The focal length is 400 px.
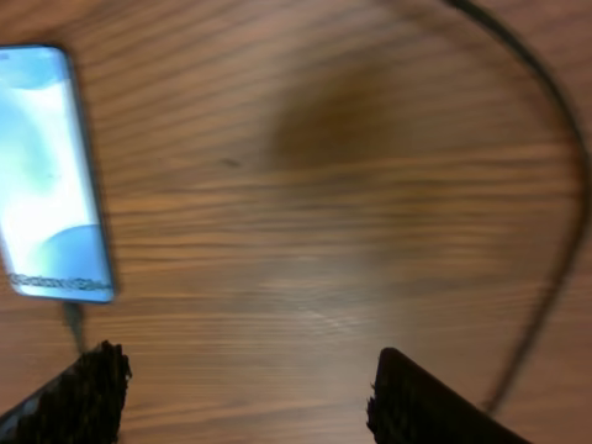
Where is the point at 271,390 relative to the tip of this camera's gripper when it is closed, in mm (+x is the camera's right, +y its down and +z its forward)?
(-7, 84, 187)

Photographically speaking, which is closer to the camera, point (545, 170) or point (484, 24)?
point (484, 24)

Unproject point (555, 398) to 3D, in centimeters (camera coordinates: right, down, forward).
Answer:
(15.8, 10.9, 26.1)

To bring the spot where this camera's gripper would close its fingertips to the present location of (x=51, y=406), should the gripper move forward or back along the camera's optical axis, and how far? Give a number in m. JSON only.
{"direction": "back", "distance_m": 0.033}

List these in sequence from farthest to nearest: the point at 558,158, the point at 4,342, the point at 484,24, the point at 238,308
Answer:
the point at 4,342 → the point at 238,308 → the point at 558,158 → the point at 484,24

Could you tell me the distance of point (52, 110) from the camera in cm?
20.4

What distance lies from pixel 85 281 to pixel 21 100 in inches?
4.53

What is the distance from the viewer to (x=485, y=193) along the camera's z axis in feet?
0.703

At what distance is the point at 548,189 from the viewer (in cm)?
21.1

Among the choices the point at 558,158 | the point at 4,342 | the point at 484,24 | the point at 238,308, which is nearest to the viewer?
the point at 484,24

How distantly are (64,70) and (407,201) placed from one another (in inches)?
7.62

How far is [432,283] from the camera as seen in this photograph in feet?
0.778

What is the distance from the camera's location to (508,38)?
186mm

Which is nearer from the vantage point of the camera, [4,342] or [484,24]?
[484,24]

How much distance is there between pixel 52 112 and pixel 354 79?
161 mm

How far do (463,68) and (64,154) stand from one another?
8.32 inches

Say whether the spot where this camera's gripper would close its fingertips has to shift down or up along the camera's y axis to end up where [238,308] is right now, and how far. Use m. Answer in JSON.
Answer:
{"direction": "down", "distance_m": 0.021}

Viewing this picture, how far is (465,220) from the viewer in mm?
221

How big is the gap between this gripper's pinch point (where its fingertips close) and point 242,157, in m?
0.142

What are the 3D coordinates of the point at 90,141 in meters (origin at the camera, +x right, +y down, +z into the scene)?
(-0.118, -0.047, 0.219)

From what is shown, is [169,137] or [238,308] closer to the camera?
[169,137]

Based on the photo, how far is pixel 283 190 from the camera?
0.222m

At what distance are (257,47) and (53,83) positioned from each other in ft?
0.359

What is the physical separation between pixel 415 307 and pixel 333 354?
61 mm

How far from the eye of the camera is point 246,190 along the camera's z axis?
0.735ft

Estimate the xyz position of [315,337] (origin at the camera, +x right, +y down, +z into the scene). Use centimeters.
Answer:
(1.2, 7.4, 25.9)

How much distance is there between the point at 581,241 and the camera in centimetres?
22.0
